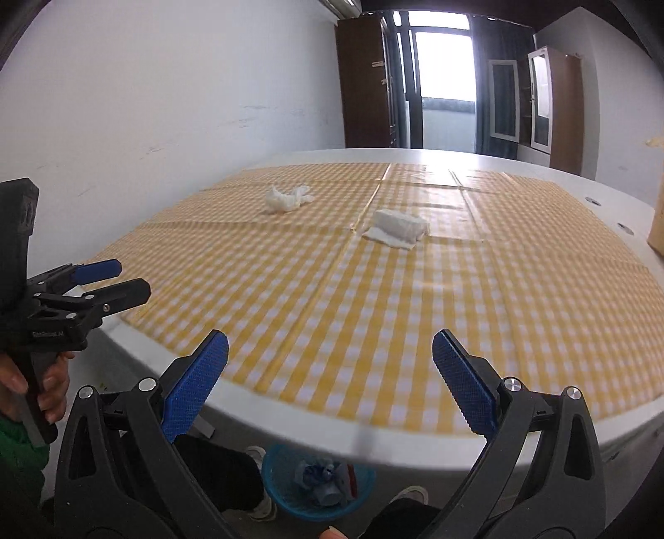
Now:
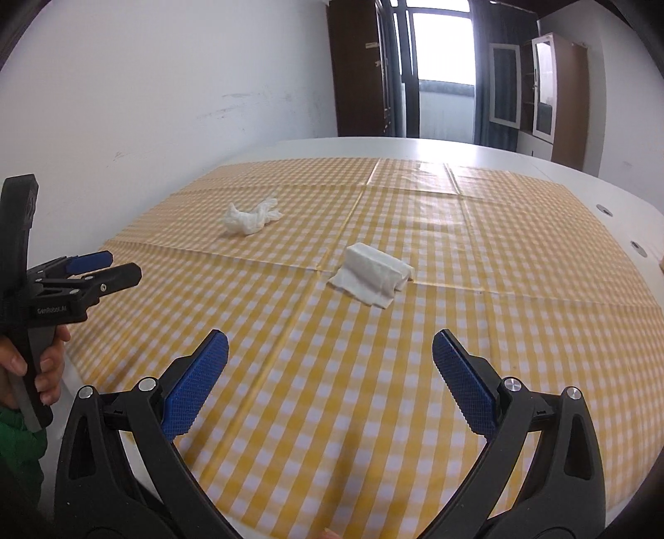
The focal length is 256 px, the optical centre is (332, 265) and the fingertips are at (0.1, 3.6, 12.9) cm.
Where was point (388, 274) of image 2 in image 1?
[410, 226]
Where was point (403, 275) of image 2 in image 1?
[422, 226]
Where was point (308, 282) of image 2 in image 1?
[346, 236]
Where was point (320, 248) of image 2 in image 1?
[351, 218]
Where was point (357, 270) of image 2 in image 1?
[385, 227]
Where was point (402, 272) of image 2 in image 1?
[421, 223]
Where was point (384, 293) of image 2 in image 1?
[407, 241]
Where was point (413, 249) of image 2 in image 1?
[426, 218]
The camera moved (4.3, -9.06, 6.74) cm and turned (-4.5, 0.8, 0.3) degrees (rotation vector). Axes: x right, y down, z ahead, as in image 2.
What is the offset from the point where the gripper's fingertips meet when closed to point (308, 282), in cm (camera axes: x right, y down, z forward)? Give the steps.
In image 1: (346, 236)
Lens distortion: small
Without the rotation = (346, 236) rotated by (4.5, -0.8, -0.3) degrees = (342, 215)
Disparity in y = 215 - 282 = -67 px
Pixels from centre = 215 - 265 = -50 px
Depth = (focal length × move down - pixels from centre × move ahead) / disparity = (256 × (-9.06) - (-50) × 6.74) / (-67) = (-2319.36 - (-337)) / (-67) = -1982.36 / (-67) = 29.6 cm
Right of the camera = (x - centre x) × depth / focal length = (308 - 332) × 29.6 / 256 = -2.8 cm
Down from the camera = (y - centre y) × depth / focal length = (282 - 265) × 29.6 / 256 = 2.0 cm
Offset = (right, down, depth) - fingertips = (-2.8, 2.0, 29.6) - (0.1, 3.6, 12.9) = (-2.9, -1.6, 16.7) cm
Between the fingers? no
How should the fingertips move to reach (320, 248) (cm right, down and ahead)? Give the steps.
In image 1: (351, 218)
Lens distortion: small
Without the rotation = (351, 218) rotated by (4.5, -0.8, -0.3) degrees = (347, 197)
Disparity in y = 197 - 248 = -51 px
Pixels from centre = 197 - 265 = -68 px
Depth = (focal length × move down - pixels from centre × move ahead) / disparity = (256 × (-9.06) - (-68) × 6.74) / (-51) = (-2319.36 - (-458.32)) / (-51) = -1861.04 / (-51) = 36.5 cm
Right of the camera = (x - centre x) × depth / focal length = (320 - 332) × 36.5 / 256 = -1.7 cm
Down from the camera = (y - centre y) × depth / focal length = (248 - 265) × 36.5 / 256 = -2.4 cm
Offset = (right, down, depth) - fingertips = (-1.7, -2.4, 36.5) - (0.1, 3.6, 12.9) = (-1.8, -6.0, 23.6) cm
Between the fingers? no
